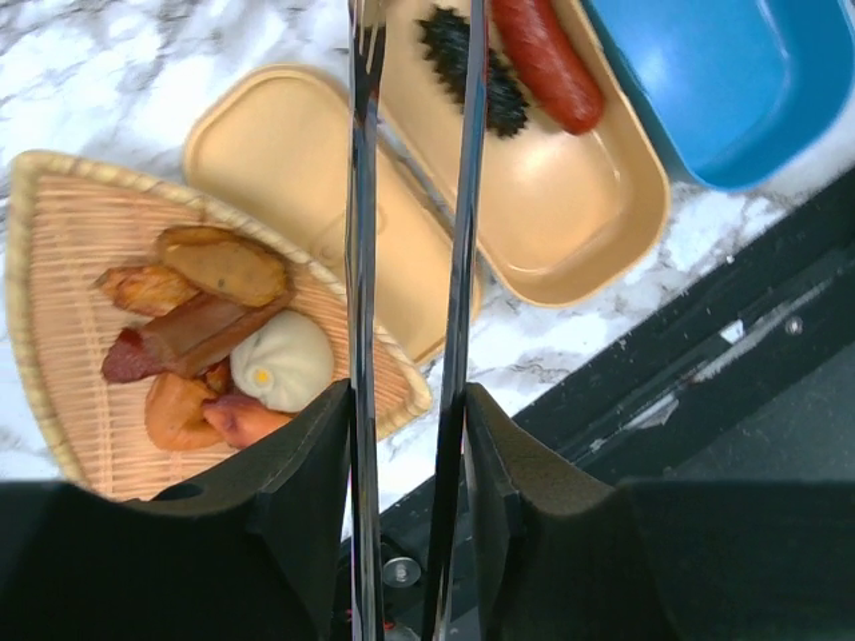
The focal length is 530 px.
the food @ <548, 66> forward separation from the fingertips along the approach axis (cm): 18.4
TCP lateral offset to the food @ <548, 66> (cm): right by 6.5
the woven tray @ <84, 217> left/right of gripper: left
